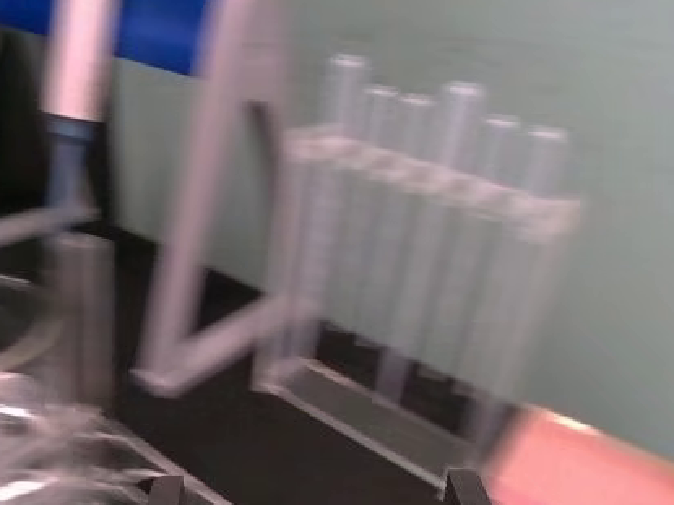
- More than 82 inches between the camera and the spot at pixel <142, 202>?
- no
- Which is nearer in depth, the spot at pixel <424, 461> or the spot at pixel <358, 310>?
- the spot at pixel <424, 461>
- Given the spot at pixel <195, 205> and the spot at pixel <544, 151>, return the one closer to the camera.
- the spot at pixel <544, 151>
